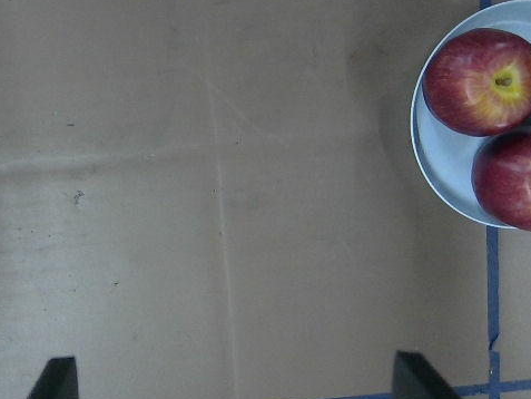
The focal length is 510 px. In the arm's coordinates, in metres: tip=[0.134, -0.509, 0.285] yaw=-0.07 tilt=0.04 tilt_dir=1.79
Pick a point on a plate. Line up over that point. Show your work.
Plate: pixel (444, 153)
Spot straight below the gripper: (212, 229)
Error right in the image ~ 0.192 m
Error up in the image ~ 0.063 m
Image right, in the arm's axes = (cos(yaw), sin(yaw)) = (cos(-0.07), sin(-0.07)) = (0.998, -0.070)
Image up, in the arm's axes = (-sin(yaw), cos(yaw)) = (0.070, 0.998)
Move = error right * image right + error up * image up = 0.192 * (0.998, -0.070) + 0.063 * (0.070, 0.998) = (0.196, 0.049) m
New position = tip + move = (0.134, -0.509) + (0.196, 0.049) = (0.330, -0.460) m
Distance to move = sqrt(0.196**2 + 0.049**2) = 0.202 m
Lined up already (within 0.02 m)? 0.202 >= 0.02, so no
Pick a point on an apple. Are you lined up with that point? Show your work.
Apple: pixel (484, 79)
Spot straight below the gripper: (212, 229)
Error right in the image ~ 0.189 m
Error up in the image ~ 0.115 m
Image right, in the arm's axes = (cos(yaw), sin(yaw)) = (cos(-0.07), sin(-0.07)) = (0.998, -0.070)
Image up, in the arm's axes = (-sin(yaw), cos(yaw)) = (0.070, 0.998)
Move = error right * image right + error up * image up = 0.189 * (0.998, -0.070) + 0.115 * (0.070, 0.998) = (0.197, 0.102) m
New position = tip + move = (0.134, -0.509) + (0.197, 0.102) = (0.331, -0.407) m
Distance to move = sqrt(0.197**2 + 0.102**2) = 0.222 m
Lined up (within 0.02 m)? 0.222 >= 0.02, so no
